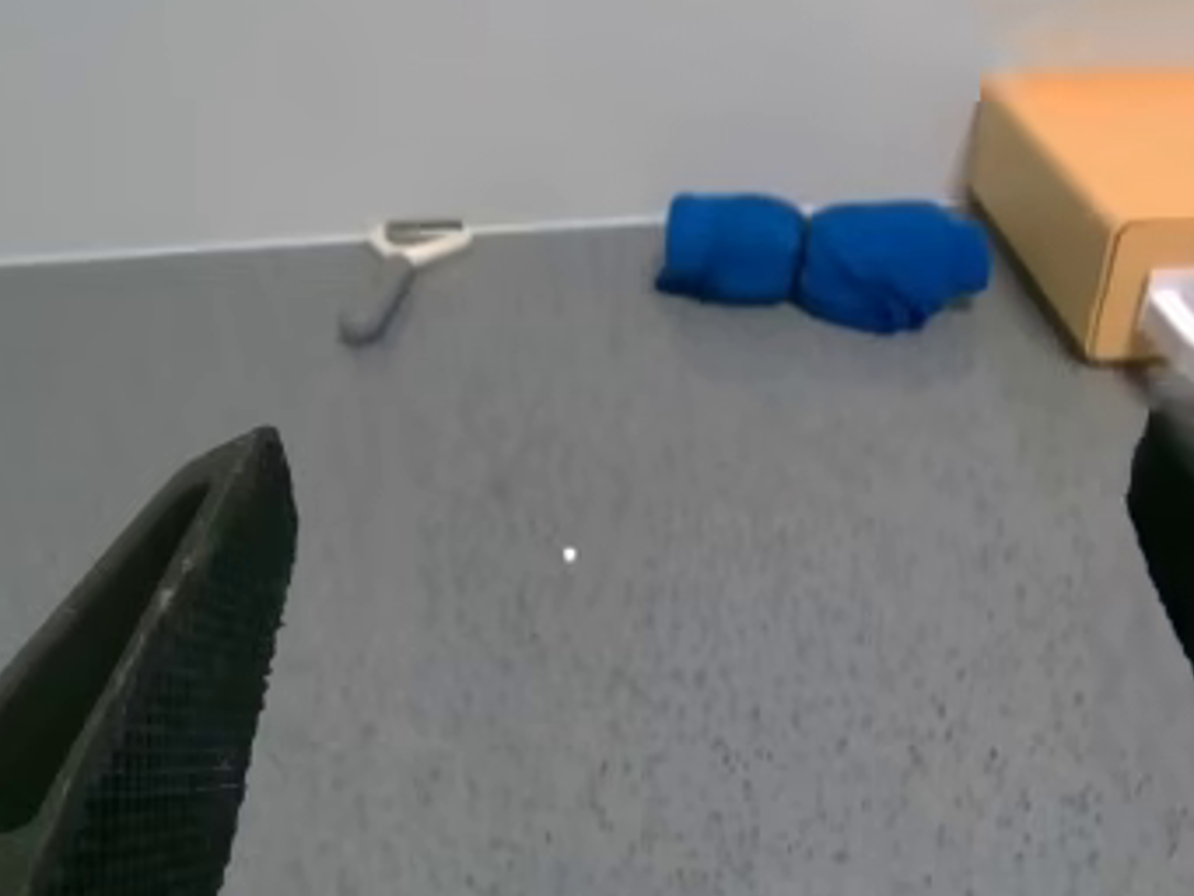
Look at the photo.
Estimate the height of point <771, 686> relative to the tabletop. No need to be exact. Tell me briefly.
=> Relative to the tabletop, the height of point <771, 686> is 0 cm.
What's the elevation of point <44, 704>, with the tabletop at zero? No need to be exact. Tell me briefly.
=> Measured up from the tabletop, point <44, 704> is at 24 cm.
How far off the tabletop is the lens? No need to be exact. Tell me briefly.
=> The camera is 30 cm above the tabletop.
